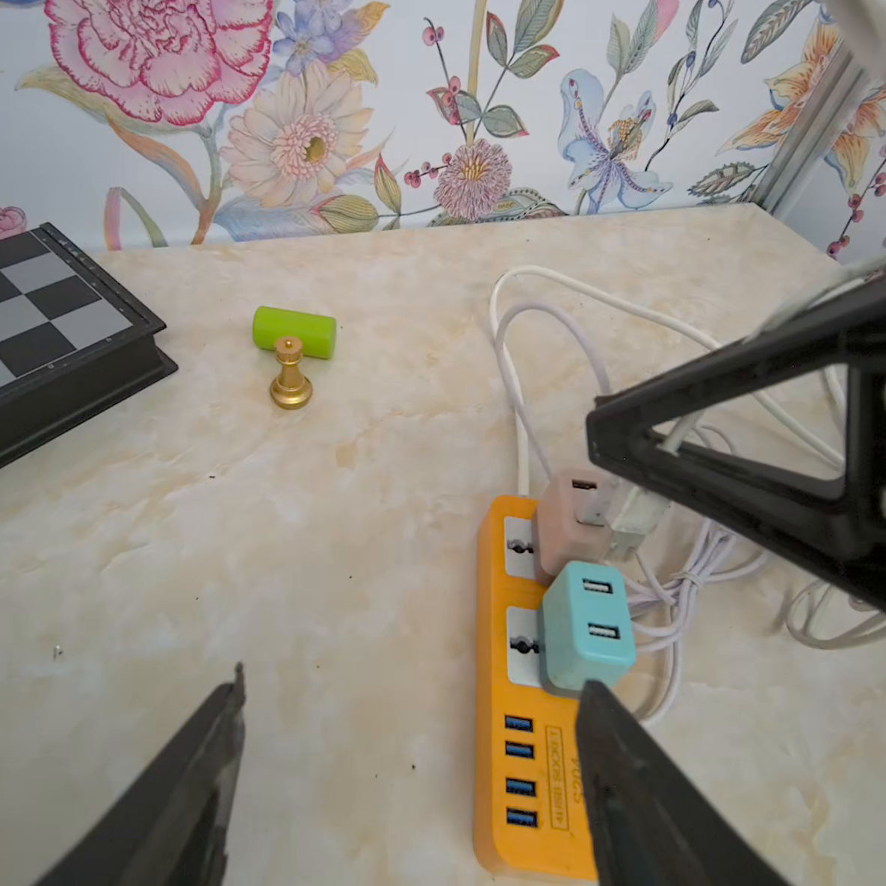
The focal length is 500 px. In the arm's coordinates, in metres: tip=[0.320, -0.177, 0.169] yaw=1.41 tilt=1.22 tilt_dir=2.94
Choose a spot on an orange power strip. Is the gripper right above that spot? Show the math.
Orange power strip: pixel (559, 775)
Spot straight below the gripper: (364, 830)
Offset right in the picture: about 0.077 m
Offset up in the picture: about 0.014 m
Picture right, in the arm's axes = (cos(yaw), sin(yaw)) = (cos(1.41), sin(1.41)) = (0.160, 0.987)
Picture up, in the arm's axes = (-sin(yaw), cos(yaw)) = (-0.987, 0.160)
Move = offset right * picture right + offset up * picture up = 0.077 * (0.160, 0.987) + 0.014 * (-0.987, 0.160) = (-0.001, 0.078) m
Goal = tip + move = (0.320, -0.177) + (-0.001, 0.078) = (0.319, -0.099) m
Length of the move = sqrt((-0.001)^2 + 0.078^2) = 0.078 m
Lined up (within 0.02 m)? 0.078 >= 0.02, so no
